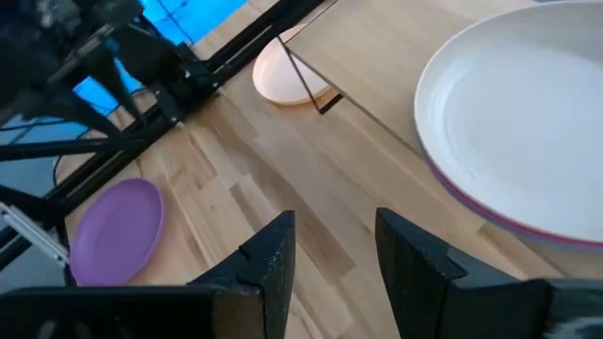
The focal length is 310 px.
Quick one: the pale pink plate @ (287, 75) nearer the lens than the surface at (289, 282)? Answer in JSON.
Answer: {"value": false}
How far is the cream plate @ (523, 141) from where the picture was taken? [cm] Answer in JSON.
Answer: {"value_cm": 22.5}
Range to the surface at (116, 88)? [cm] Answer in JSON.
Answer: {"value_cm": 27.9}
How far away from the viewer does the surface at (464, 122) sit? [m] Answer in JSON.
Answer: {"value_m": 0.244}
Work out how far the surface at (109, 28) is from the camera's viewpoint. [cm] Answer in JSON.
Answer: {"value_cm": 25.0}
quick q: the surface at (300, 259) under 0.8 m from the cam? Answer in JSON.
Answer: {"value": true}
